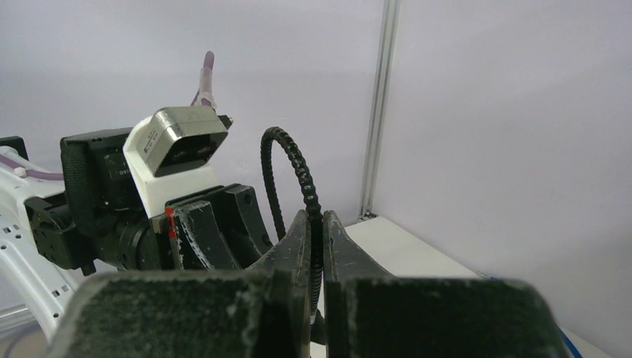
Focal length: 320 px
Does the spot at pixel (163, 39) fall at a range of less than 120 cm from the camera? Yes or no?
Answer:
yes
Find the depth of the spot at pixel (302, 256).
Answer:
That's 9.8 cm.
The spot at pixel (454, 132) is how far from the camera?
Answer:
Roughly 79.5 cm from the viewpoint.
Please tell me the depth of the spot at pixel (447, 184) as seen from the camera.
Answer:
I'd estimate 83.6 cm.
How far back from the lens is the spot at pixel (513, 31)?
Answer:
It's about 64.5 cm away.
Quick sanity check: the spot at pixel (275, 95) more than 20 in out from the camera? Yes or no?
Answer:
yes
